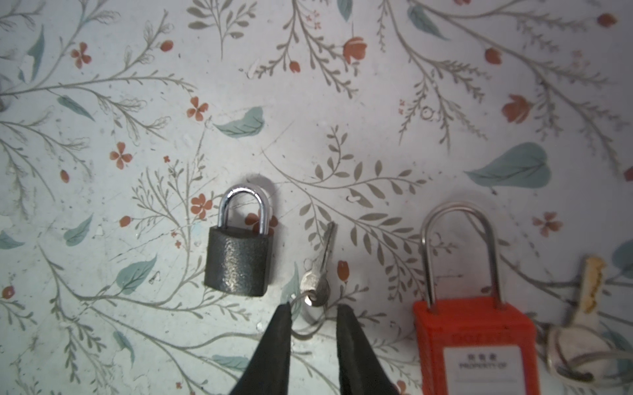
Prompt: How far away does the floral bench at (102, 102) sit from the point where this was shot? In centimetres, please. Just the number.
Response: 13.1

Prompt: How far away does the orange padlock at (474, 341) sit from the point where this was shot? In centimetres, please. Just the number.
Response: 8.5

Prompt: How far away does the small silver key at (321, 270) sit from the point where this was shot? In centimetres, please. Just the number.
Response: 11.3

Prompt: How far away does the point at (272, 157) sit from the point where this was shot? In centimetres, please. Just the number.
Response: 11.6

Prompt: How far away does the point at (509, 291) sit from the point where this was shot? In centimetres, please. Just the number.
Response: 10.1

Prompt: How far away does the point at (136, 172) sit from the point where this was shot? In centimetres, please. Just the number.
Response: 12.8

